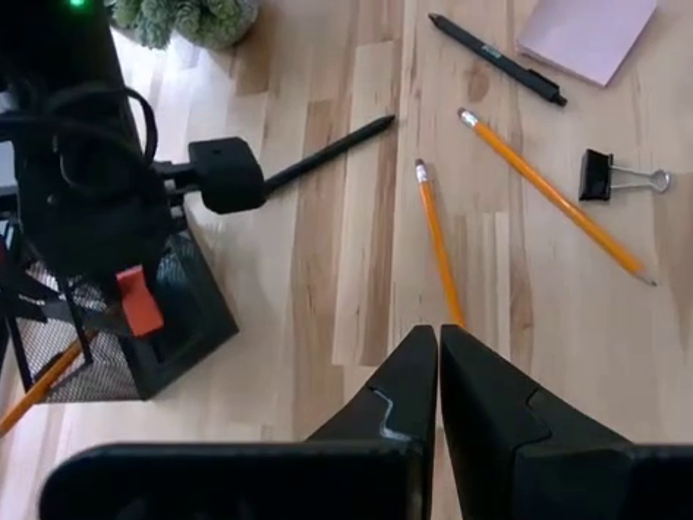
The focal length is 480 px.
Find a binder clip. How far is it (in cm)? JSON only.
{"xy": [598, 169], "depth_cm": 32.4}
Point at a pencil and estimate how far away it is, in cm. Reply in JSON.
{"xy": [595, 232], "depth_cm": 31.7}
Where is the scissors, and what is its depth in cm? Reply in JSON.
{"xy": [22, 299], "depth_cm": 33.0}
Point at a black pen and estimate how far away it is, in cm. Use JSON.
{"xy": [526, 78], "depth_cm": 35.5}
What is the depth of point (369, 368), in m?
0.349
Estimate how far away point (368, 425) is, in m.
0.062
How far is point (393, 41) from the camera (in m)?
0.411
